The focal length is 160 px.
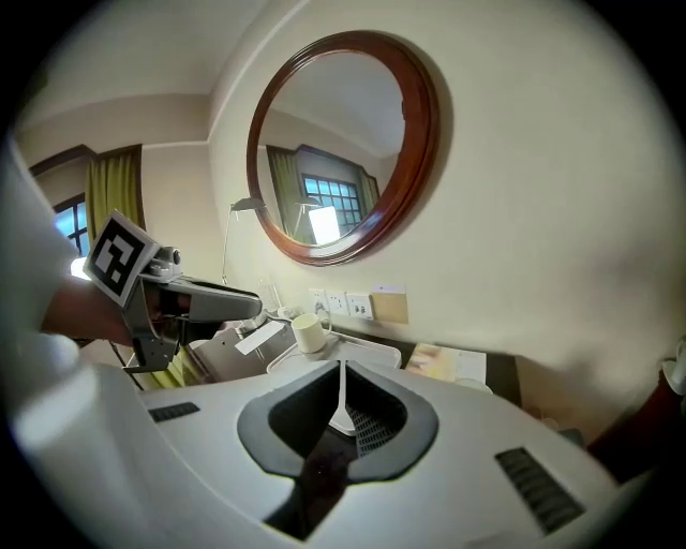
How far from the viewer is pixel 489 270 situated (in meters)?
0.266

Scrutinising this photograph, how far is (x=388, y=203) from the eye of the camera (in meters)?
0.330

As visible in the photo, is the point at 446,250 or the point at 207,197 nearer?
the point at 446,250

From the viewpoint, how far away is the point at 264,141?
0.515 metres

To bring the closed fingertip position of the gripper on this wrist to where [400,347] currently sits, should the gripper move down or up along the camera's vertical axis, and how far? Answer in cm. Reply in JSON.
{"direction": "down", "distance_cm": 14.8}

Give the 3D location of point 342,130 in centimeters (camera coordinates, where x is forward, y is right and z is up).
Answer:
(33.0, -0.6, 38.1)

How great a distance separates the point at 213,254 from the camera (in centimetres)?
110.1

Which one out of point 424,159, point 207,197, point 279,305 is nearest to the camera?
point 424,159

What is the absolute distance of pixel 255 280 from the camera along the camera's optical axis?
3.267 ft

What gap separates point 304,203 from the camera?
49.4 cm

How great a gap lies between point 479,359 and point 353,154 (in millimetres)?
570

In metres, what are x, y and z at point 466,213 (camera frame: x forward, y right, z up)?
(0.262, 0.241, 0.126)

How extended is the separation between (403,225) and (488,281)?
223 mm

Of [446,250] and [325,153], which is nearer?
[446,250]

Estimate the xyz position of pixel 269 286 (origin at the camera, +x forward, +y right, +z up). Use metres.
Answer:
(0.840, -0.415, -0.050)

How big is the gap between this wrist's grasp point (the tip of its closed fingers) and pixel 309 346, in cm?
38.4

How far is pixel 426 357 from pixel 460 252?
0.255 meters

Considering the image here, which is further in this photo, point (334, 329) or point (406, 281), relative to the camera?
point (334, 329)

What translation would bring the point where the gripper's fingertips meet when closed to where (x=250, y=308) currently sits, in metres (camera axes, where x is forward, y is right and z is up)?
(0.035, -0.085, 0.023)

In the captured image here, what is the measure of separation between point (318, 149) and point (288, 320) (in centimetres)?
67.5

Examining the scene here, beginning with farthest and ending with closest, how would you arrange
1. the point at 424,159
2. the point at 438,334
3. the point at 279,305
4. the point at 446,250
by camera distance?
the point at 279,305
the point at 438,334
the point at 446,250
the point at 424,159

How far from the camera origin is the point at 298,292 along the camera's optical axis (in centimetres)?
70.9

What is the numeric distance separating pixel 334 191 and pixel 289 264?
38.3 cm

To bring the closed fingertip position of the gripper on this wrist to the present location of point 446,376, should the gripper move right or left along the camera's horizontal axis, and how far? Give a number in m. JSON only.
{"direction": "right", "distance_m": 0.223}

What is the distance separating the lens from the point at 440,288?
345mm

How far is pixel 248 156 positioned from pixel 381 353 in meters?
0.952

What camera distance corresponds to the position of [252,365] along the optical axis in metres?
0.457
